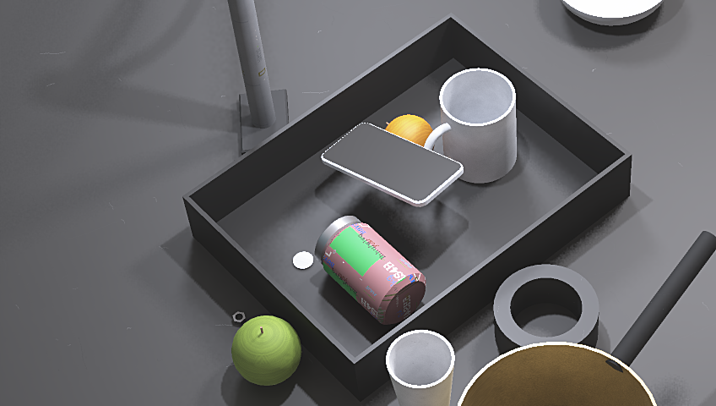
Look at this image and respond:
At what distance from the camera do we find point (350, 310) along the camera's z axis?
195.9 centimetres

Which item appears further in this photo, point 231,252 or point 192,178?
point 192,178

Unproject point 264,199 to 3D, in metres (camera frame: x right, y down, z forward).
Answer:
(-0.108, -0.004, 2.064)

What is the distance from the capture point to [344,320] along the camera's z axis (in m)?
1.952

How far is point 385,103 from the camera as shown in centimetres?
213.4

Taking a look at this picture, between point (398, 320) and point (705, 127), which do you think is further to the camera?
point (705, 127)

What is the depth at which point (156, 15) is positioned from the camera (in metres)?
2.264

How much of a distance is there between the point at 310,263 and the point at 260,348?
16.7 centimetres

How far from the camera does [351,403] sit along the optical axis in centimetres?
189.0

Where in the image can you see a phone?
[393, 164]

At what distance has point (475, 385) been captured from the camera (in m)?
1.767

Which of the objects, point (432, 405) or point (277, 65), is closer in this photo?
point (432, 405)

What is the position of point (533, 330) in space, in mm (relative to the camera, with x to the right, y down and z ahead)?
(189, 137, 1927)

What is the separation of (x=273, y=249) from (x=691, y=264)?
0.485m

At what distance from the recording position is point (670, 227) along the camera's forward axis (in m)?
1.995

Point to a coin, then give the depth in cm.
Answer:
(303, 260), 200.3 cm

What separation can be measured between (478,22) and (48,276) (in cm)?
61.4

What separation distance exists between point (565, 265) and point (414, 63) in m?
0.322

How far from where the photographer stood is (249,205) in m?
2.060
